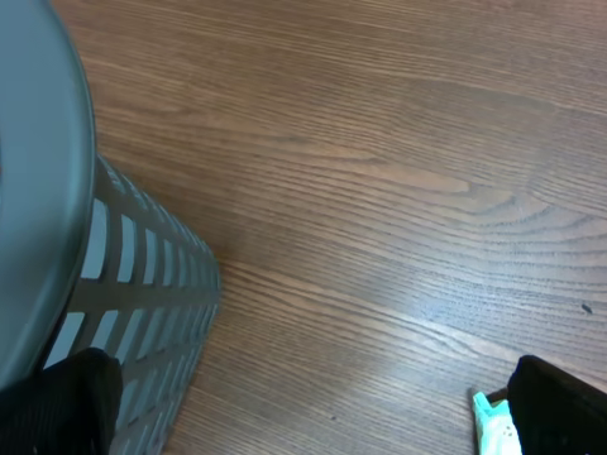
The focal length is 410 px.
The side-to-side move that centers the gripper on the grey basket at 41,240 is 54 millimetres left.
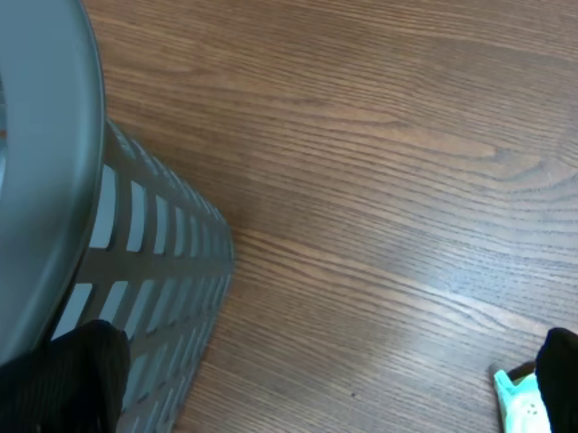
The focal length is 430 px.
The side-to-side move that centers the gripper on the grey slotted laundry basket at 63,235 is 50 millimetres left.
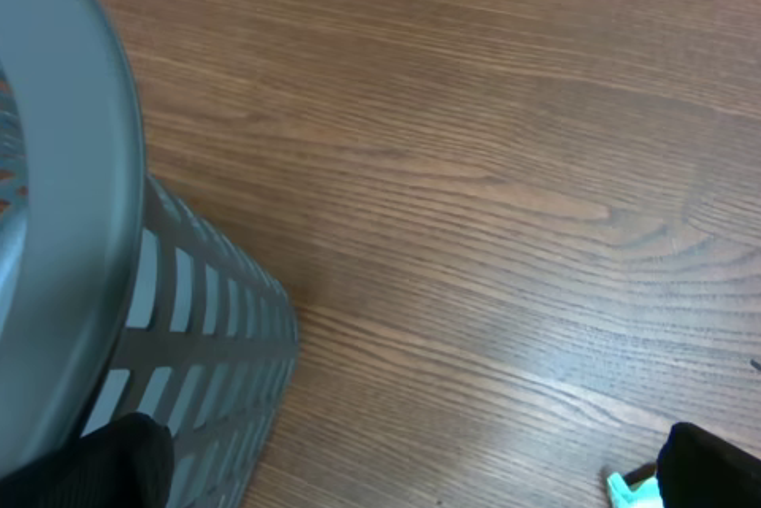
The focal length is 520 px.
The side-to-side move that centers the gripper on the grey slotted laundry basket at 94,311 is 50 millimetres left.
